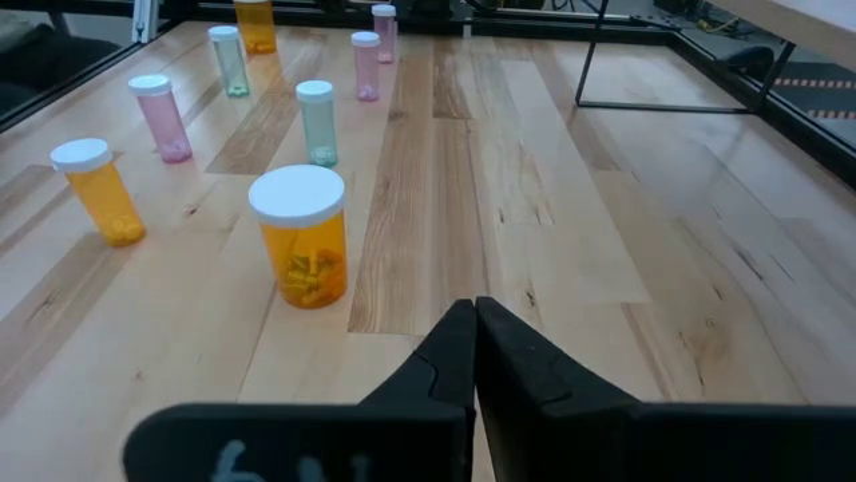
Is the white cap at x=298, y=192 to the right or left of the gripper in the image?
left
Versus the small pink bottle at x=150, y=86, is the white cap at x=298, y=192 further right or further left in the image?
right
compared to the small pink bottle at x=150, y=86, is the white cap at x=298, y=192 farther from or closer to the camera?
closer
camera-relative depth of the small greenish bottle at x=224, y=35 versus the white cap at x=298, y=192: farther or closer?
farther
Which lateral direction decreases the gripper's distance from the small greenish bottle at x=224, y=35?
left
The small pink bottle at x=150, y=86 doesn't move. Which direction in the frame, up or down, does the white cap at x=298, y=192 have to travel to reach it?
up
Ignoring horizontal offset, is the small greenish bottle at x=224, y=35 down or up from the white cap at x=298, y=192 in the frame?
up
